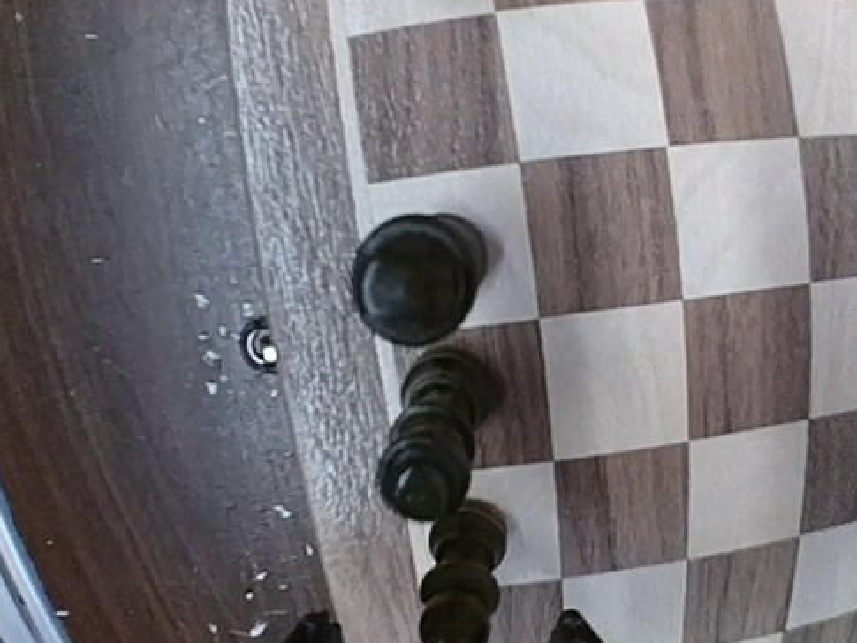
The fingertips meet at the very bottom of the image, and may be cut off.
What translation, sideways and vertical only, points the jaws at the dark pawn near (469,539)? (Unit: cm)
right by 0.5 cm / up by 0.1 cm

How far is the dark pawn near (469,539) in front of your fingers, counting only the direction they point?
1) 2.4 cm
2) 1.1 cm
1) 2.4 cm

